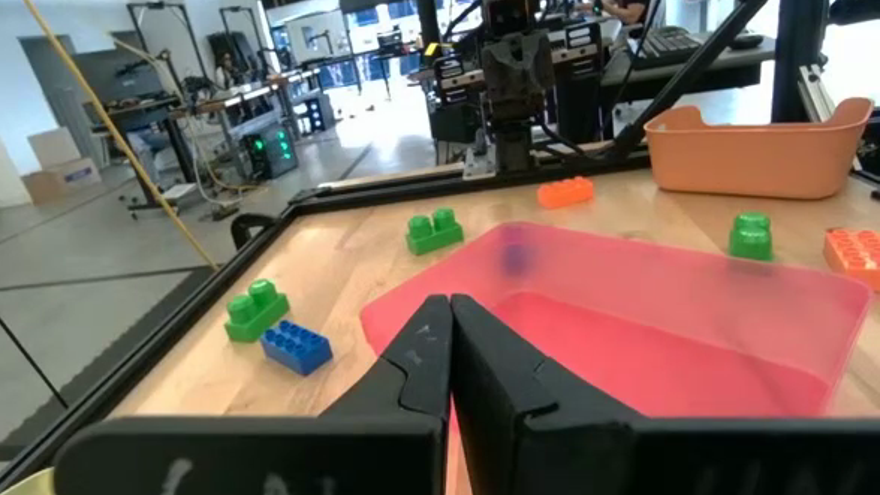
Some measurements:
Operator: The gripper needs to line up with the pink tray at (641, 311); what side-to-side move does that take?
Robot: 17.1 cm right
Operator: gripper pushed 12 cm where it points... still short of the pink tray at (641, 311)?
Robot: yes
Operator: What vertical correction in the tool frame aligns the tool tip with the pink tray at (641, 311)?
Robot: 12.3 cm down
